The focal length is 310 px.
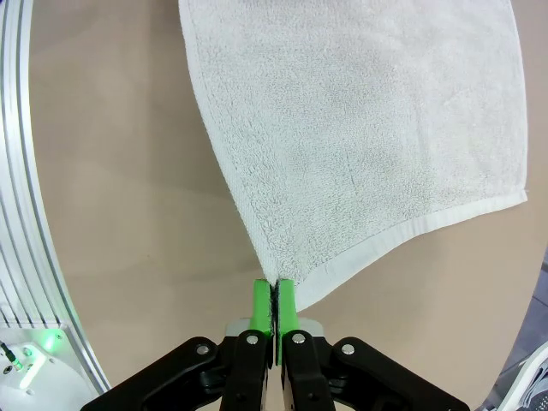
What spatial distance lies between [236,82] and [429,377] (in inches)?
16.54

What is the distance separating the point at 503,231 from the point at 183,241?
0.346 m

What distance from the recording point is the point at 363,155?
21.6cm

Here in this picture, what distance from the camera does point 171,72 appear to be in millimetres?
192

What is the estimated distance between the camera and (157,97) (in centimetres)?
19.5

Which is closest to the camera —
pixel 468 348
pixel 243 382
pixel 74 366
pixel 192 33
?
pixel 243 382

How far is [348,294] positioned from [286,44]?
21.4cm

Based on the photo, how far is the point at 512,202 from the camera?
0.286m

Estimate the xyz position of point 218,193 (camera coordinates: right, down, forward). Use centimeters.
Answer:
(-4.1, -1.4, 22.3)

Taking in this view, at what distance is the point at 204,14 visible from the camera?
176 millimetres

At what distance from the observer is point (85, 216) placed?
20.8 cm

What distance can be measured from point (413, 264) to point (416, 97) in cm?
15.5

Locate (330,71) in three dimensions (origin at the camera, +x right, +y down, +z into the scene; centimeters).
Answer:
(3.8, -9.7, 19.7)

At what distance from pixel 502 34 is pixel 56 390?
0.750 metres

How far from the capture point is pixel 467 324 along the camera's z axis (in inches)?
12.91

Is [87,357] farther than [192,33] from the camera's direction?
Yes

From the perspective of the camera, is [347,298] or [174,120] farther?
[347,298]

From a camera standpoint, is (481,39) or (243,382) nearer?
(243,382)

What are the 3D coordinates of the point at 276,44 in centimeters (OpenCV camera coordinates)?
(0.1, -11.1, 18.4)

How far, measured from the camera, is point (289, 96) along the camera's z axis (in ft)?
0.639

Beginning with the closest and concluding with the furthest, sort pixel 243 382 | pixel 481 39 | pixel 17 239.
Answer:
pixel 243 382, pixel 481 39, pixel 17 239

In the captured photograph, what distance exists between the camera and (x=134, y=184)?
0.687 feet

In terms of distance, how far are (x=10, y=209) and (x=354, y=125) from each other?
429 millimetres
